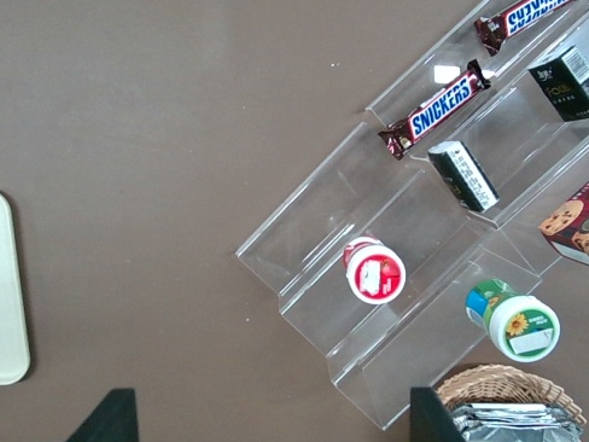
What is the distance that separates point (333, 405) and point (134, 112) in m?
0.449

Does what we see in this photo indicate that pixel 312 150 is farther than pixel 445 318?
Yes

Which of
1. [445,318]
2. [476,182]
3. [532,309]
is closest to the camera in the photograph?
[532,309]

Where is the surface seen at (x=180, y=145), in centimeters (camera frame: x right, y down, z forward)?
(-13.8, -9.2, 58.7)

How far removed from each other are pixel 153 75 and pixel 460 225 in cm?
41.4

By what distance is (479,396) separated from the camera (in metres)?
0.602

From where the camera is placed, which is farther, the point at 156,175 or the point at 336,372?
the point at 156,175

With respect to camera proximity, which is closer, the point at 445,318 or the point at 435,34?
the point at 445,318

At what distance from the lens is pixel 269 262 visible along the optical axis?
60.3 cm

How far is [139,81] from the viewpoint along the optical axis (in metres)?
0.578

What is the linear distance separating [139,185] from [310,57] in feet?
0.852

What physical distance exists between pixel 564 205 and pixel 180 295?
1.445ft

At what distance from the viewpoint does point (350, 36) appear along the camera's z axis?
0.573 m

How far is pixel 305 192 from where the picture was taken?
59.2cm

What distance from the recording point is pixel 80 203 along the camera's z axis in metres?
0.596

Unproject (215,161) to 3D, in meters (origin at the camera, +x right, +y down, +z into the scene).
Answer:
(-0.097, -0.073, 0.590)

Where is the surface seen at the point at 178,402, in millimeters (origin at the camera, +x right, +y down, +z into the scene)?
(-151, 237, 626)

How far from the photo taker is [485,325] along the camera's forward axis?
1.306 ft

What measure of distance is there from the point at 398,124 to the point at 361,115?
0.271ft

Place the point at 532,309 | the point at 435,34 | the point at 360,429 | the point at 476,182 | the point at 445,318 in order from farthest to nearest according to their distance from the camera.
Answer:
the point at 360,429, the point at 435,34, the point at 445,318, the point at 476,182, the point at 532,309

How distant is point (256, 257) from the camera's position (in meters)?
0.602

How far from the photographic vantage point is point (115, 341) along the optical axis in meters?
0.617

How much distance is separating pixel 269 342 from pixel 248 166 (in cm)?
22.7
